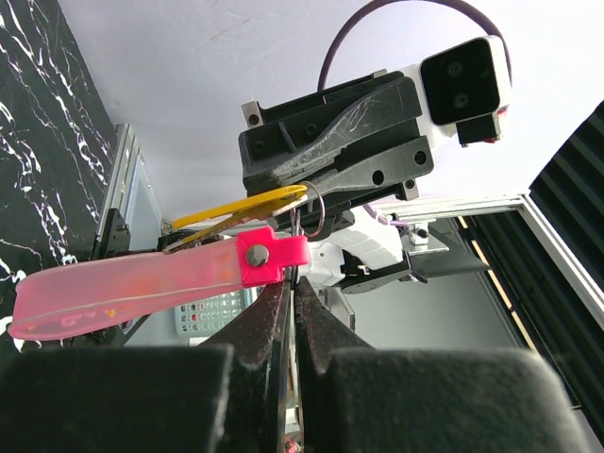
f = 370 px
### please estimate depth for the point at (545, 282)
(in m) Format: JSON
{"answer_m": 2.33}

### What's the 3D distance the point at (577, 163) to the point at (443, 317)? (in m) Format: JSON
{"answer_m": 1.26}

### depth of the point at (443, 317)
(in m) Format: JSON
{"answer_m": 2.61}

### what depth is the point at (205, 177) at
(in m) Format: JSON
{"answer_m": 0.77}

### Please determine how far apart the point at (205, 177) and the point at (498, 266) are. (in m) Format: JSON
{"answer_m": 2.66}

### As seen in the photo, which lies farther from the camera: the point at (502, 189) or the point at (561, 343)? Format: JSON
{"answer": "point at (561, 343)"}

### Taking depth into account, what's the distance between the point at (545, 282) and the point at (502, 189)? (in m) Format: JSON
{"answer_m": 1.81}

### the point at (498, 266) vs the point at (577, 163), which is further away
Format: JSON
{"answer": "point at (498, 266)"}

